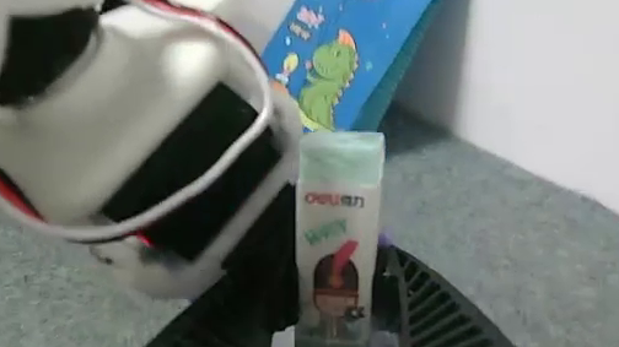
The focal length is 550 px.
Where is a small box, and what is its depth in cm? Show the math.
Pixel: (335, 287)
Endpoints: (300, 276), (372, 278)
Apparent size = √((372 − 300)² + (278 − 276)²) = 72 px
True size ≈ 1.5 cm
Distance = focal length × true size ÷ apparent size = 550 × 1.5 ÷ 72 = 11.5 cm
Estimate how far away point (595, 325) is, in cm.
38.6
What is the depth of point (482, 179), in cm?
54.9
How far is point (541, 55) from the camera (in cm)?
51.8
